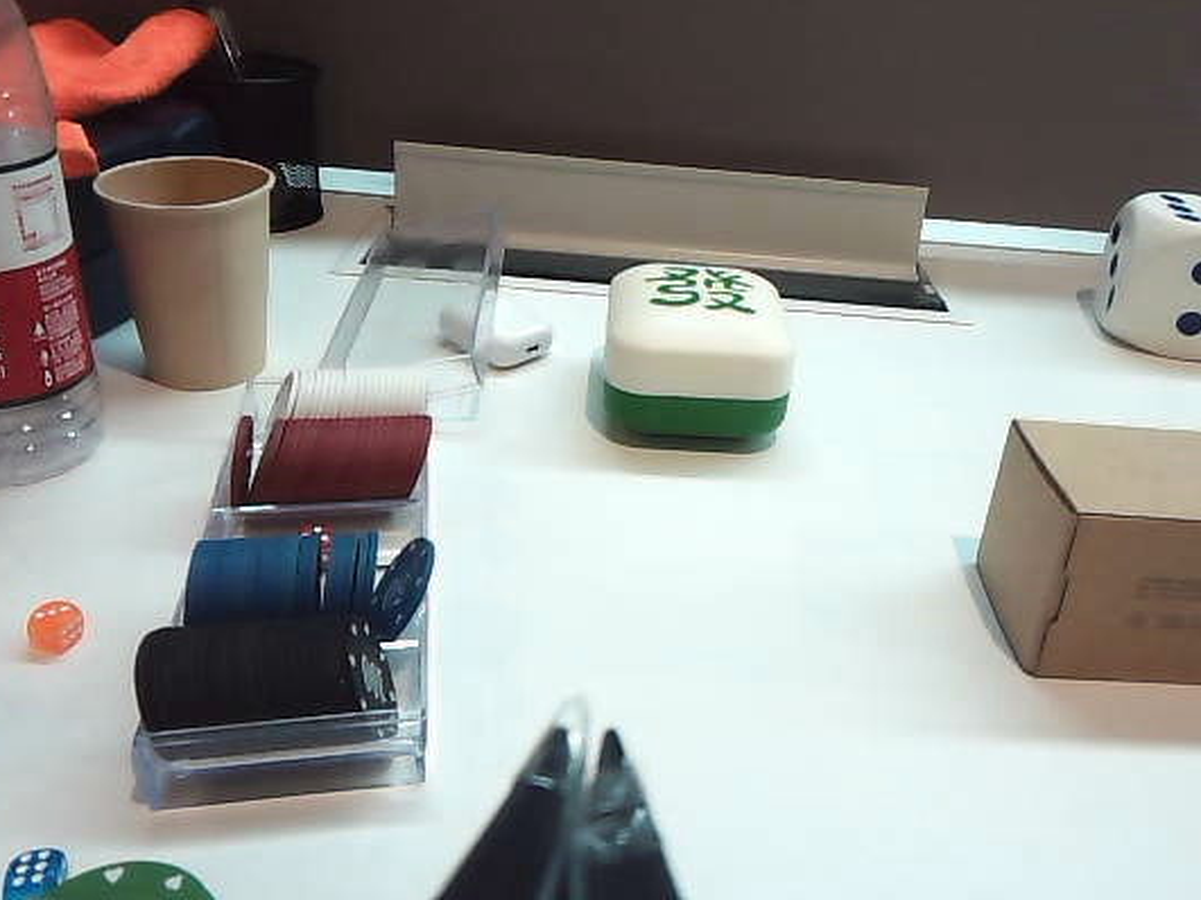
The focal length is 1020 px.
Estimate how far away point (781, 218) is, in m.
0.720
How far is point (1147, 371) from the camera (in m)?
0.600
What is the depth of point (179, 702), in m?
0.274
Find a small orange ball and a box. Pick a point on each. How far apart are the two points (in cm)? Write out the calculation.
Small orange ball: pixel (55, 627), depth ≈ 32.8 cm
Box: pixel (1150, 555), depth ≈ 34.1 cm
Gap across the image ≈ 35.5 cm
Depth gap = 34.1 - 32.8 = 1.3 cm
Distance = √(gap across the image² + depth gap²) = √(35.5² + 1.3²) = 35.5 cm
